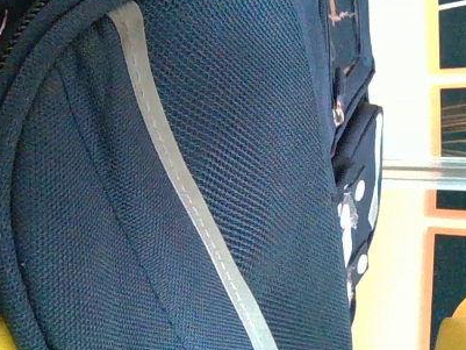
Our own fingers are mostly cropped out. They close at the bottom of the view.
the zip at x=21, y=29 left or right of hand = left
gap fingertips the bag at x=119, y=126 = 5.0 cm
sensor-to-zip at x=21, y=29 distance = 8.6 cm
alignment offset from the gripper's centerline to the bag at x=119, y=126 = left by 2.4 cm, up by 3.9 cm
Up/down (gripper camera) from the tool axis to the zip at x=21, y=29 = up
